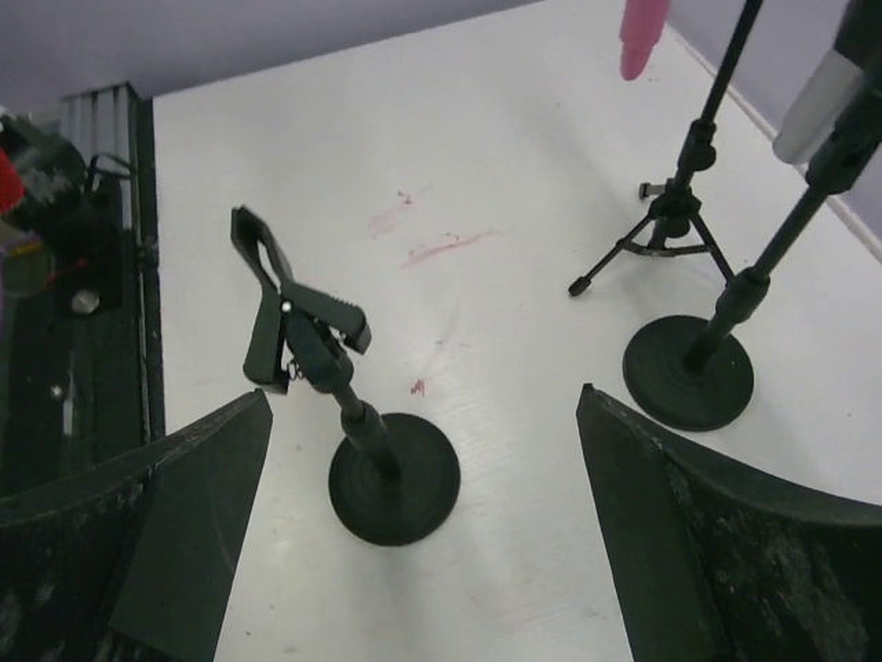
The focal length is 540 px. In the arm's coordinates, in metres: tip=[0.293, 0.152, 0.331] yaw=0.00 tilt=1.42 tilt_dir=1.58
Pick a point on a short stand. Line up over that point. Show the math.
Short stand: at (393, 482)
Where the gripper would land: (462, 569)
Offset right in the picture ≈ -0.054 m
Offset up in the picture ≈ 0.066 m
Picture right, in the arm's axes = (cos(yaw), sin(yaw)) = (cos(0.00), sin(0.00)) = (1.000, 0.000)
Picture up, in the arm's axes = (-sin(yaw), cos(yaw)) = (0.000, 1.000)
Move = offset right × picture right + offset up × picture up = -0.054 × (1.000, 0.000) + 0.066 × (0.000, 1.000) = (-0.054, 0.066) m
New position = tip + move = (0.293, 0.152) + (-0.054, 0.066) = (0.239, 0.218) m
Distance to move = √((-0.054)² + 0.066²) = 0.085 m
Lined up before moving (within 0.02 m)? 0.085 ≥ 0.02, so no
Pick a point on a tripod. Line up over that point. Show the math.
Tripod: at (675, 210)
Where the gripper would land: (462, 569)
Offset right in the picture ≈ 0.194 m
Offset up in the picture ≈ 0.270 m
Picture right, in the arm's axes = (cos(yaw), sin(yaw)) = (cos(0.00), sin(0.00)) = (1.000, 0.000)
Picture up, in the arm's axes = (-sin(yaw), cos(yaw)) = (0.000, 1.000)
Move = offset right × picture right + offset up × picture up = 0.194 × (1.000, 0.000) + 0.270 × (0.000, 1.000) = (0.194, 0.270) m
New position = tip + move = (0.293, 0.152) + (0.194, 0.270) = (0.487, 0.422) m
Distance to move = √(0.194² + 0.270²) = 0.332 m
Lined up before moving (within 0.02 m)? 0.332 ≥ 0.02, so no
